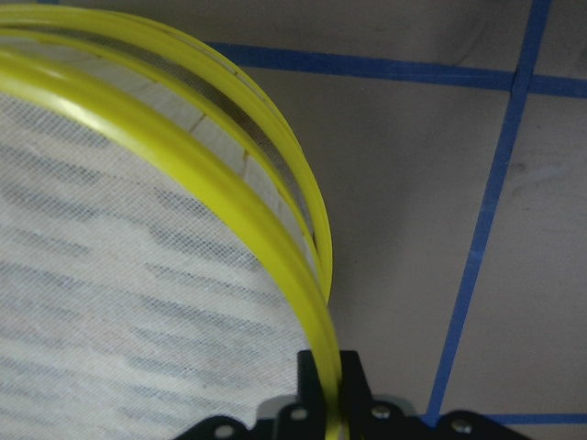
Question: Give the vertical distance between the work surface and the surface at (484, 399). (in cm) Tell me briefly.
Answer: It's 0.0 centimeters up.

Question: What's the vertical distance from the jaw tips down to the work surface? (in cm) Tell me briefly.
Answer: The tips are 10.3 centimeters up.

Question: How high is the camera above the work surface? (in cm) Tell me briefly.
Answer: It's 23.0 centimeters up.

